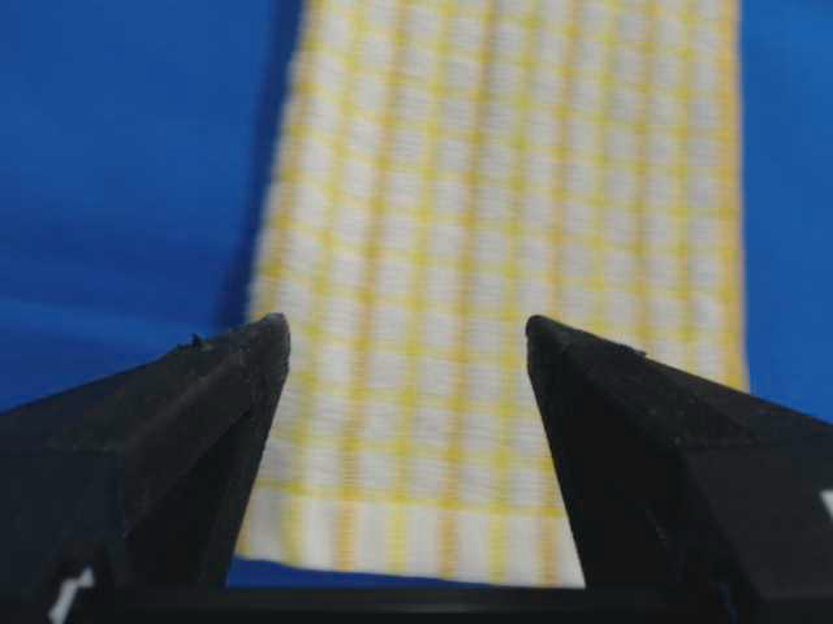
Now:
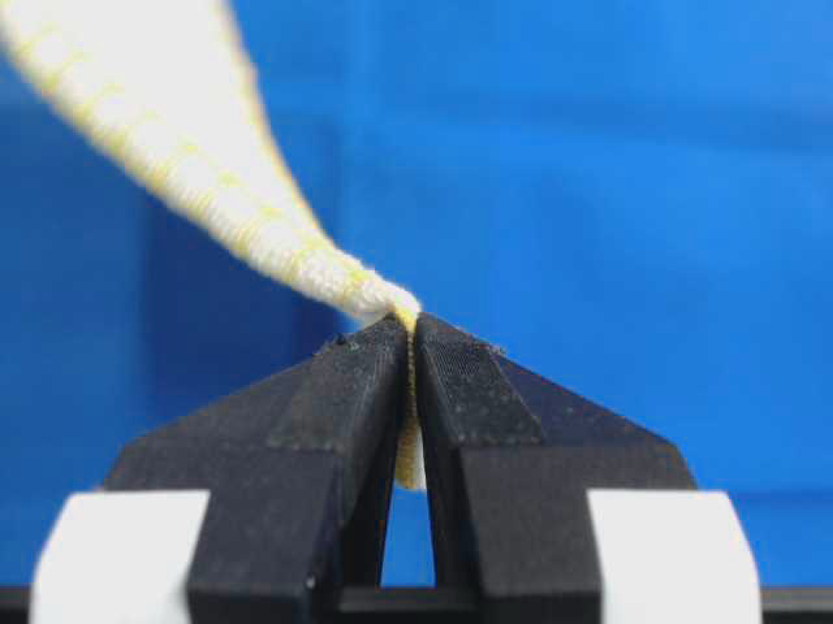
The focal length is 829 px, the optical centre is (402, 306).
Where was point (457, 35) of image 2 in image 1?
out of view
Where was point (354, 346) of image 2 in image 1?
on the gripper
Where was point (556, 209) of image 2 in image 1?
[765, 84]
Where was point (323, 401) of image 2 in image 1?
on the gripper
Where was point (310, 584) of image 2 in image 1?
on the gripper
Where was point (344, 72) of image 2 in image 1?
out of view
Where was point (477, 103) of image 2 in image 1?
out of view
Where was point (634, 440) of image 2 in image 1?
on the gripper
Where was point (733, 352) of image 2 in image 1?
out of view
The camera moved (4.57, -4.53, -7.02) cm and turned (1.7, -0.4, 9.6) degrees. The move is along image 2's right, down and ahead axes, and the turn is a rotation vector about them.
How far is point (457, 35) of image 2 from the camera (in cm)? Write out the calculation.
In image 1: out of view, so can't triangulate
Depth ≈ 36.5 cm
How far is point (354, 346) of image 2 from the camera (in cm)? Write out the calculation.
In image 1: it moves with the camera, so can't triangulate
Depth ≈ 13.9 cm
